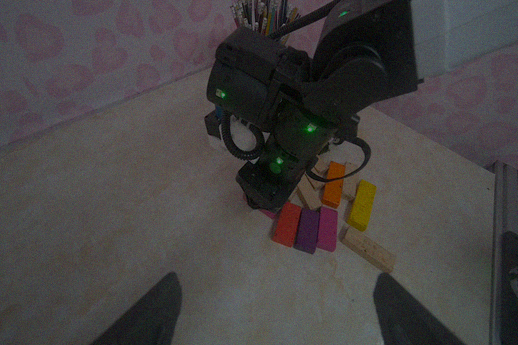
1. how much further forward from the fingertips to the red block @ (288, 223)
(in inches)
7.6
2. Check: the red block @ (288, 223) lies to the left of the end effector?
No
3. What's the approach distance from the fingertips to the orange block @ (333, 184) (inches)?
10.6
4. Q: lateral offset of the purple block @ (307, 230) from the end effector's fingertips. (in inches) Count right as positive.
+1.8
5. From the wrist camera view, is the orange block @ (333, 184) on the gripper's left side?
No
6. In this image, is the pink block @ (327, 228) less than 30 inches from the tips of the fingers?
Yes
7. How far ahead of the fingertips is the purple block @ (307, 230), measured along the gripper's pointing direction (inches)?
7.3
